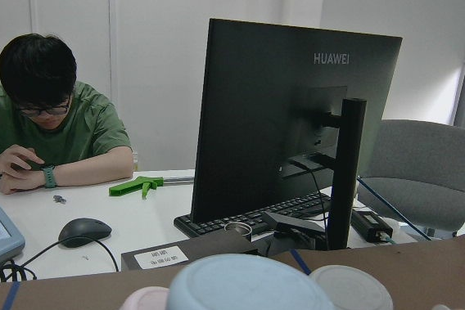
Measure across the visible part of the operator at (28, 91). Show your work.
Actual size: about 40.8 cm
Edges: (22, 35), (39, 187)
Size in pixels = sqrt((39 - 22)^2 + (187 - 35)^2) = 153 px
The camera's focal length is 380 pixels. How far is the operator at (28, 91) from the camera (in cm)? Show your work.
Distance from the camera = focal length * actual size / size in pixels = 380 * 40.8 / 153 = 101.3 cm
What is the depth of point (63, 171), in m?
1.055
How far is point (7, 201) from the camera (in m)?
0.966
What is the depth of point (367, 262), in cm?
58.1
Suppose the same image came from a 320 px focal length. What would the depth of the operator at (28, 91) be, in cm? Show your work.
Distance from the camera = focal length * actual size / size in pixels = 320 * 40.8 / 153 = 85.3 cm
